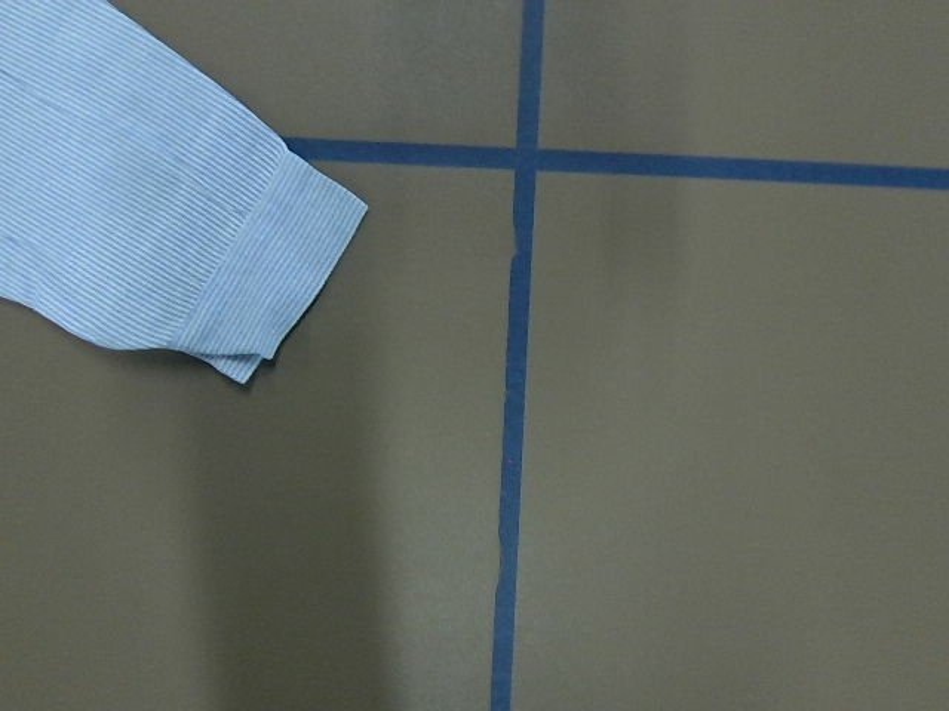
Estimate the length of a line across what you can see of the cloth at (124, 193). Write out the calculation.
True size ≈ 13.0 cm
Edge pixels: (40, 311), (208, 79)
Size in pixels = sqrt((208 - 40)^2 + (311 - 79)^2) = 286 px
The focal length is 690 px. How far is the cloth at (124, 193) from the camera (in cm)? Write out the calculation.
Distance from the camera = focal length * true size / size in pixels = 690 * 13.0 / 286 = 31.4 cm
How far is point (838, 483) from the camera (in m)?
0.331
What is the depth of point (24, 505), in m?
0.324
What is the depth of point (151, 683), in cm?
33.0
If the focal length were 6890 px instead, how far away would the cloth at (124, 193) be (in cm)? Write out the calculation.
Distance from the camera = focal length * true size / size in pixels = 6890 * 13.0 / 286 = 313.2 cm
